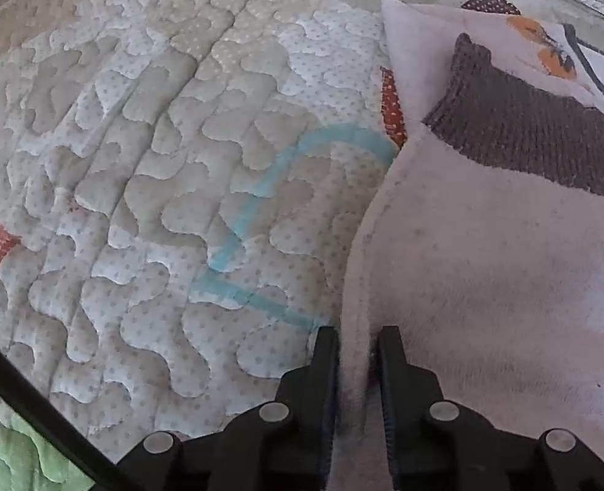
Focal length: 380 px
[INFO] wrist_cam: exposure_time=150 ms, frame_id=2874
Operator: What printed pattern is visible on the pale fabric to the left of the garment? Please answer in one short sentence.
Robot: The pale fabric is printed with small dots.
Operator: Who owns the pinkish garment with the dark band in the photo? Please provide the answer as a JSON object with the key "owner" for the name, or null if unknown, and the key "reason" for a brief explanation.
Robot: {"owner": null, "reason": "The photo does not show who owns the garment."}
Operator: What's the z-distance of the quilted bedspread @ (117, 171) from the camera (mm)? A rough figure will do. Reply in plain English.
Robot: Approximately 145 millimeters.
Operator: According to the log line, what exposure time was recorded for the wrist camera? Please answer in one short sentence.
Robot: The recorded exposure time was 150 ms.
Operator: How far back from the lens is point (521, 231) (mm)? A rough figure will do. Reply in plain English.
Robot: Point (521, 231) sits about 125 millimeters away.
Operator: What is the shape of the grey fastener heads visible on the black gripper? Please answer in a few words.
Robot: Round.
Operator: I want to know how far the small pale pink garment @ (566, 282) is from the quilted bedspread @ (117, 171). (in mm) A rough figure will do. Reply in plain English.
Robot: Looks like 186 millimeters.
